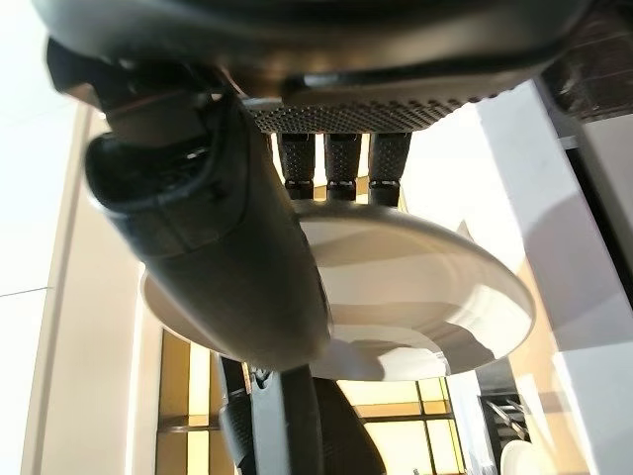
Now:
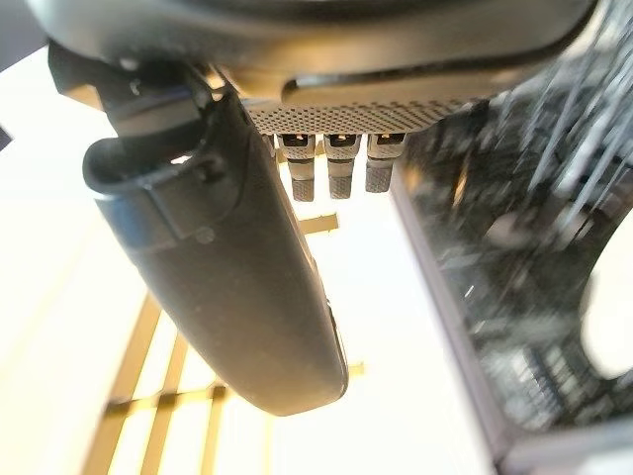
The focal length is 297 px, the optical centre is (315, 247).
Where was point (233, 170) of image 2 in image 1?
on the gripper
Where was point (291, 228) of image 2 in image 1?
moved
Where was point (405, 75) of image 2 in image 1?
on the gripper
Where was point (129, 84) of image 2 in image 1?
on the gripper
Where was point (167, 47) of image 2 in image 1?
on the gripper
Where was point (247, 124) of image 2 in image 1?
on the gripper
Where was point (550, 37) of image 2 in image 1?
on the gripper
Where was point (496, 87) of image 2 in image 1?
on the gripper
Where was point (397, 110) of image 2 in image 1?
on the gripper
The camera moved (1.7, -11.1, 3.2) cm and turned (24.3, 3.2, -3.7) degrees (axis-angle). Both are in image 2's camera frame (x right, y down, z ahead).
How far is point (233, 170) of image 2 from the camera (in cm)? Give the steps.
In image 1: it moves with the camera, so can't triangulate
Depth by eye ≈ 5.1 cm
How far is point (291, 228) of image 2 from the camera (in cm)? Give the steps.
In image 1: it moved, so can't triangulate
Depth by eye ≈ 6.4 cm
